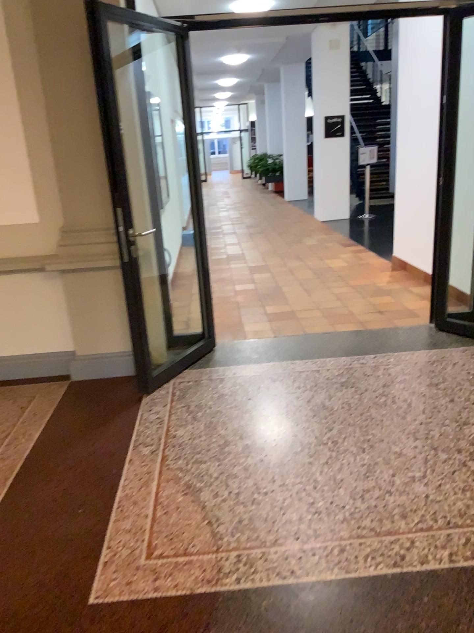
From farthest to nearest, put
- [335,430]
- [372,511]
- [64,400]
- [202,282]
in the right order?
[202,282], [64,400], [335,430], [372,511]

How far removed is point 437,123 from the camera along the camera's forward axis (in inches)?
146

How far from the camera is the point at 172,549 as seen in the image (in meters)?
2.08

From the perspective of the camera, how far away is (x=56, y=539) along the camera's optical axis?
2.18 meters

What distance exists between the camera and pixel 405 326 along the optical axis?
14.1 feet

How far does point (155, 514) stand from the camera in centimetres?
229

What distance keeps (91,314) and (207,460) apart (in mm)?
1505

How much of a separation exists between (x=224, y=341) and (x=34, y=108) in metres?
2.17

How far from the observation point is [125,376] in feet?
12.3

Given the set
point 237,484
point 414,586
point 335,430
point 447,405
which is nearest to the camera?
point 414,586

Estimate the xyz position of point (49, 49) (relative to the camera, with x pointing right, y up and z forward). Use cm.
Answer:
(-115, 159, 323)

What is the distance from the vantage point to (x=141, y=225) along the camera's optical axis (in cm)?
366

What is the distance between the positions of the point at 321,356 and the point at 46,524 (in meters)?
2.26

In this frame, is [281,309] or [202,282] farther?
[281,309]

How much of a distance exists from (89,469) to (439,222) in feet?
9.70

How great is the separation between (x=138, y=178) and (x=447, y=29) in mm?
2336

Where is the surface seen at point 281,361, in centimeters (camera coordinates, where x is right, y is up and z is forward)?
(33, -38, 387)

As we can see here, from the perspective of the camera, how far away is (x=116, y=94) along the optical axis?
3.35 metres

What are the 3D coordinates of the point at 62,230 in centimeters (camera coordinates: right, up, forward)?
(-118, 54, 357)

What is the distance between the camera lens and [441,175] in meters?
3.75

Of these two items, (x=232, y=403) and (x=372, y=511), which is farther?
(x=232, y=403)

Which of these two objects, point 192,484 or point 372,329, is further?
point 372,329

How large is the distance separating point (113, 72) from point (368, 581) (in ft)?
10.2
